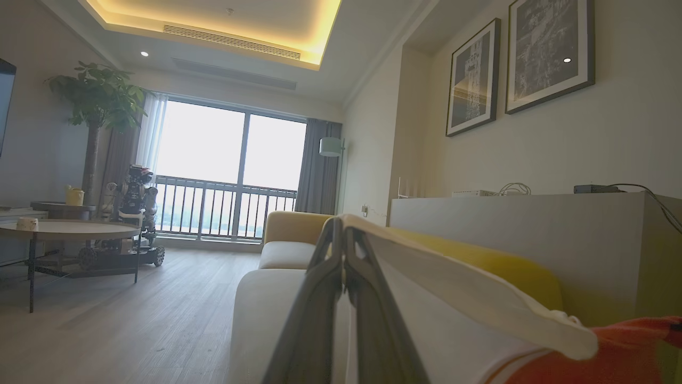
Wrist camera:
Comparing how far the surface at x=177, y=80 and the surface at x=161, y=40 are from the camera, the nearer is the surface at x=161, y=40.
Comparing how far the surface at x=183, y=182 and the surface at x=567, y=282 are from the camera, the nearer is the surface at x=567, y=282.
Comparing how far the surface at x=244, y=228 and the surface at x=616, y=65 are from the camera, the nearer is the surface at x=616, y=65.
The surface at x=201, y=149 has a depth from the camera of 3.42 metres.
